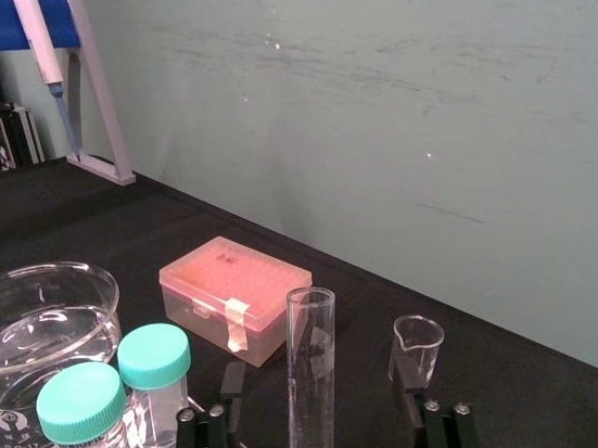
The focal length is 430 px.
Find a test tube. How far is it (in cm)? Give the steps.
Pixel: (312, 375)
Edge pixels: (288, 375), (333, 375)
Apparent size = 333 - 288 = 45 px
Actual size ≈ 1.8 cm
Distance from the camera = focal length · actual size / apparent size = 430 · 1.8 / 45 = 17.2 cm
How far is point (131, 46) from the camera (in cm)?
106.3
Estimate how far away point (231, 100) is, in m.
0.924
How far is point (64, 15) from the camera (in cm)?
59.4
